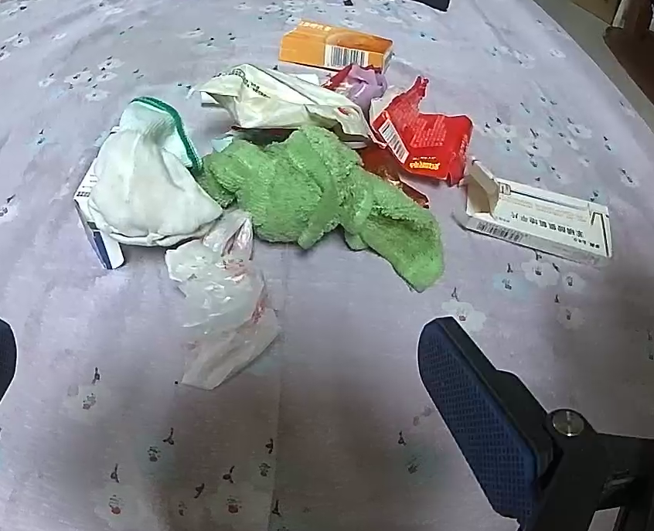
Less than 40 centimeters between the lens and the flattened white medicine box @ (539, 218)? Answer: yes
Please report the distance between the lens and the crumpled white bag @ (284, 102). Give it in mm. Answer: 282 millimeters
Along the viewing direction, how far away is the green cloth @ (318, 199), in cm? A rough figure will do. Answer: 25 centimeters
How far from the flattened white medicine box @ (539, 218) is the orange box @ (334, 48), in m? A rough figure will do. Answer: 0.25 meters
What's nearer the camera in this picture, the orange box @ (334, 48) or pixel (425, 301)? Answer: pixel (425, 301)
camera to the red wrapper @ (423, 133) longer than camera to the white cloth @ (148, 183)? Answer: yes
